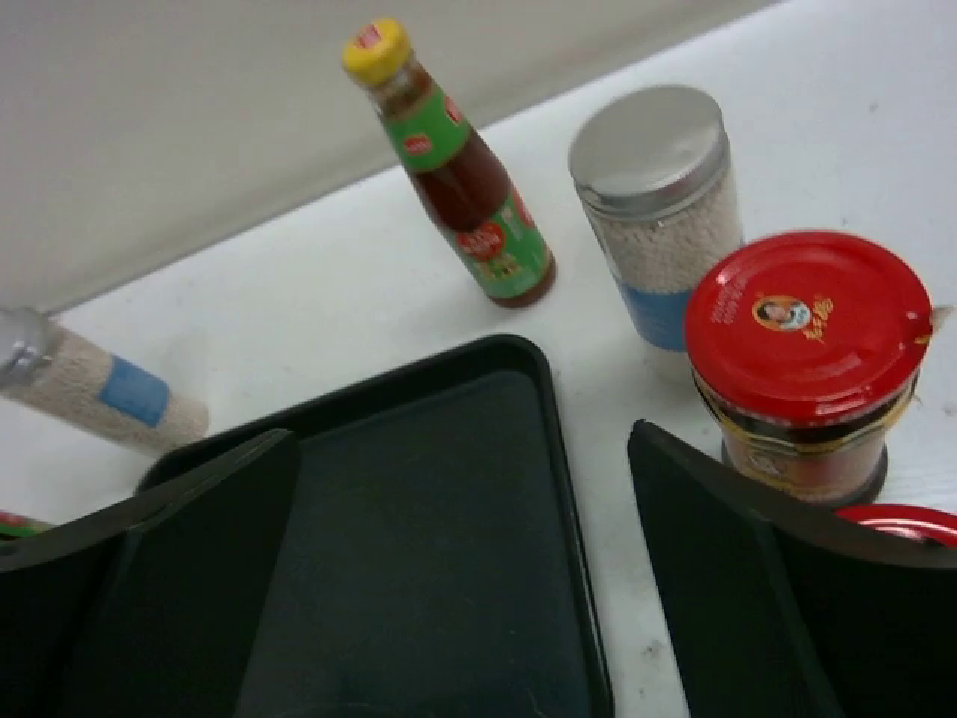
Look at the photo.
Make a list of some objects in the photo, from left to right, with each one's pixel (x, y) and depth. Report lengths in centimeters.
glass jar with silver lid: [48, 367], 38.4 cm
black tray: [431, 563], 33.6 cm
sauce bottle with yellow cap: [461, 184], 31.5 cm
glass jar with silver lid: [651, 169], 20.7 cm
jar with red lid: [805, 349], 16.7 cm

